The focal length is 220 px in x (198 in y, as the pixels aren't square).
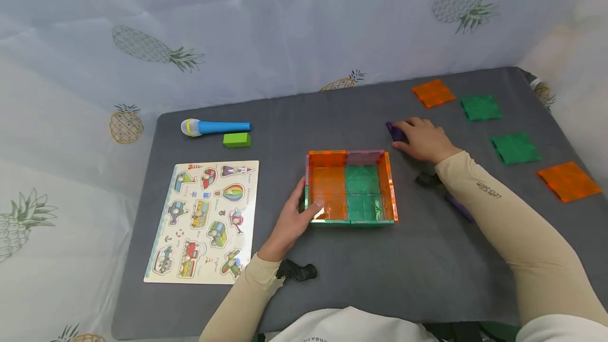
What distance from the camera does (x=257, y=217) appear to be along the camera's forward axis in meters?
0.488

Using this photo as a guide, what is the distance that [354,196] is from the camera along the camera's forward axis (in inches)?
18.96

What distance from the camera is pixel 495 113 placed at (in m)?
0.516

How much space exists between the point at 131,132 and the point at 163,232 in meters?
0.368

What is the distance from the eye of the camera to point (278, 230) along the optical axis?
37.8cm

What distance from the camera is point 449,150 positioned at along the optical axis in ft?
1.300

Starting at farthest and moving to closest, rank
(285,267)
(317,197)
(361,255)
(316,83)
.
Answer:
(316,83) → (317,197) → (361,255) → (285,267)

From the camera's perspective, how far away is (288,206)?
404 mm

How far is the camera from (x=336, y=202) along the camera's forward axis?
480 millimetres

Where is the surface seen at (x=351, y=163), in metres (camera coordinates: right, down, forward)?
(0.108, -0.019, 0.506)

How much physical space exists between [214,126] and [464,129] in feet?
2.011

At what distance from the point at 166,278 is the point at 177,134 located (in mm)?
396

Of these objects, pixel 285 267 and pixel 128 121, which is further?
pixel 128 121

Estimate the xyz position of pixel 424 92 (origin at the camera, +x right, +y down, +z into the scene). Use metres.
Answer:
(0.312, -0.225, 0.568)

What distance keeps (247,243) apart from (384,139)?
410mm

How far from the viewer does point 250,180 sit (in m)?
0.523

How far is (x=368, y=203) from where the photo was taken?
0.471 m

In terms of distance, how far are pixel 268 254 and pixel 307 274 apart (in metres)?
0.081

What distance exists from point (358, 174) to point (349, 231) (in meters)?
0.144

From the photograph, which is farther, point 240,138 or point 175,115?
point 175,115

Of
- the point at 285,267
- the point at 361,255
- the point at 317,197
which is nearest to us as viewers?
the point at 285,267

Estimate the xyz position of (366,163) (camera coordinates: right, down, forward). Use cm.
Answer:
(14.2, -1.9, 50.2)
